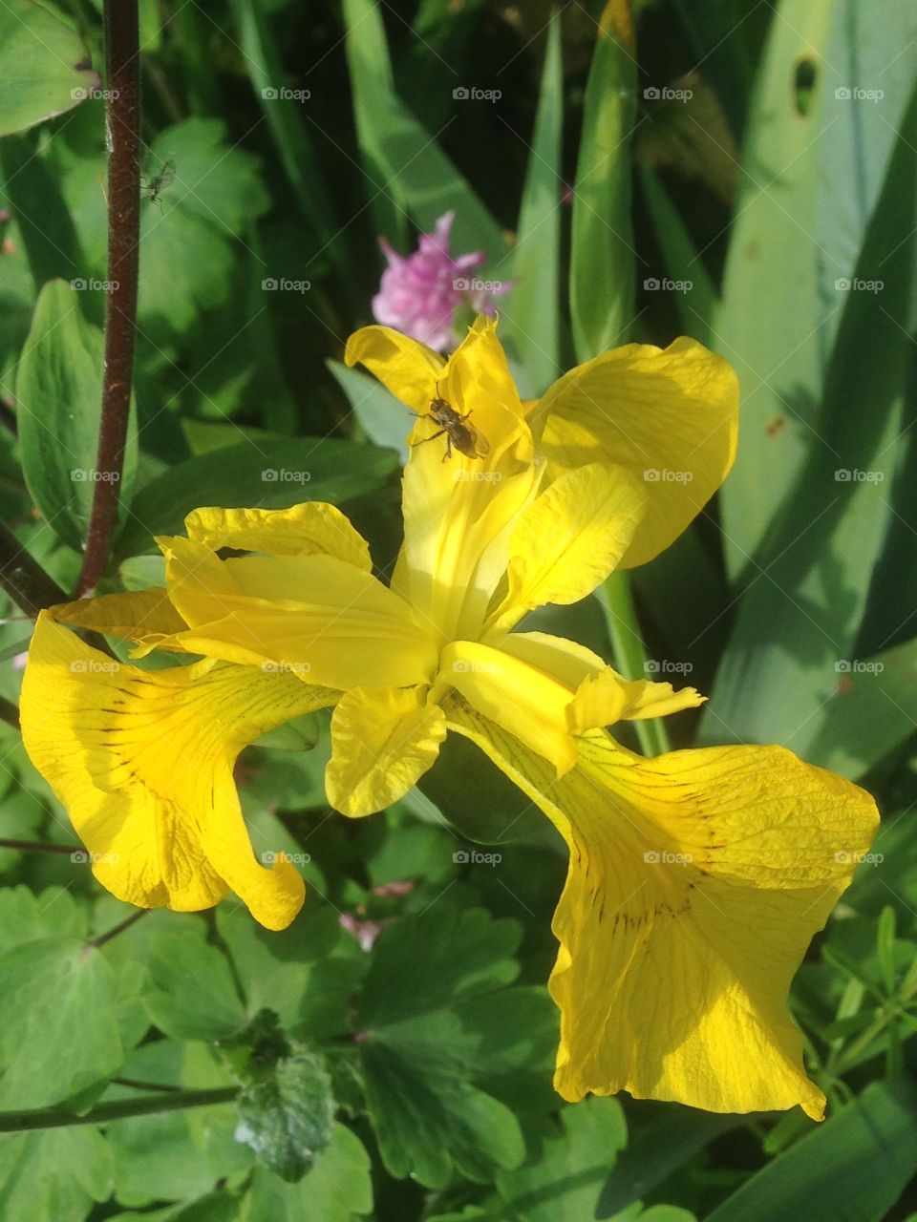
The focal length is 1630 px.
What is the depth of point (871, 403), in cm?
20.1
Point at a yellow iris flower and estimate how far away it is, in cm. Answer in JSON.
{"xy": [462, 667], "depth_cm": 17.6}
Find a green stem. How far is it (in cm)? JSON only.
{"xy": [629, 653], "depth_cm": 21.1}
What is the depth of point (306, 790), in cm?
21.9
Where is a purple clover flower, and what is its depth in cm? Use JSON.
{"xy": [432, 288], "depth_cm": 22.9}
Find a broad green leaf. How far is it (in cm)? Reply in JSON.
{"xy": [540, 232], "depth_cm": 22.7}
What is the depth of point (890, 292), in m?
0.197
